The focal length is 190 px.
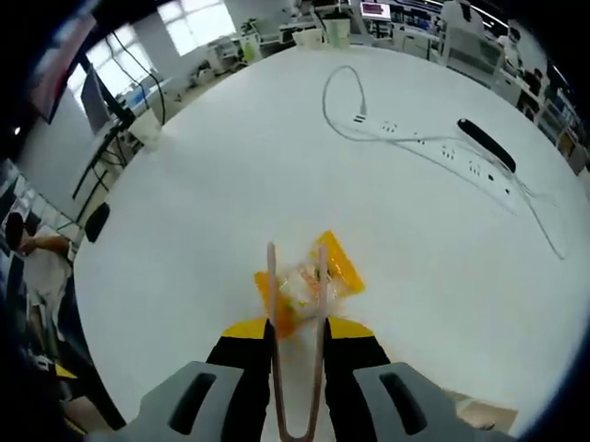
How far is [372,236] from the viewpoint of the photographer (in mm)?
155

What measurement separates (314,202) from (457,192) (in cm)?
15.7

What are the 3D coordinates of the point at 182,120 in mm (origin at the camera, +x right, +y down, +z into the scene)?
(-283, -264, 362)

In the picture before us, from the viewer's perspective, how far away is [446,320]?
0.109 meters

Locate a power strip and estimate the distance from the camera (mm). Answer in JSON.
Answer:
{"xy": [433, 152], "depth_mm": 181}

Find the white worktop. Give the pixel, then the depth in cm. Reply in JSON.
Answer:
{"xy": [230, 175], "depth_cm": 22.0}

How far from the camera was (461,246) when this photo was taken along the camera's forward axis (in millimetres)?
131

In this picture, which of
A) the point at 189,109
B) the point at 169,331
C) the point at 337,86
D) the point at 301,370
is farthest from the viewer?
the point at 189,109

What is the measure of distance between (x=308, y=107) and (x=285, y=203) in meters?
0.182

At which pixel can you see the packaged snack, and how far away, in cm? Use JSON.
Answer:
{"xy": [306, 279], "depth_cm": 12.7}

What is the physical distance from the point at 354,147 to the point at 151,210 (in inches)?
11.45

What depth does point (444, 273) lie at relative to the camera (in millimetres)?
127

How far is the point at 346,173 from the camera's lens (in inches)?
7.39

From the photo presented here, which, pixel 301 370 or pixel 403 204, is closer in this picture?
pixel 301 370

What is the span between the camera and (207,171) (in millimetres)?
234

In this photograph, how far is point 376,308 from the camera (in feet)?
0.423

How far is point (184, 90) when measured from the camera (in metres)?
2.872

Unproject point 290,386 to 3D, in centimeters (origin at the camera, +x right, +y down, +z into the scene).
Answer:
(-0.5, 12.1, 11.3)

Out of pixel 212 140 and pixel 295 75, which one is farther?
pixel 295 75

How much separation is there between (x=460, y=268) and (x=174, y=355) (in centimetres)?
28.1
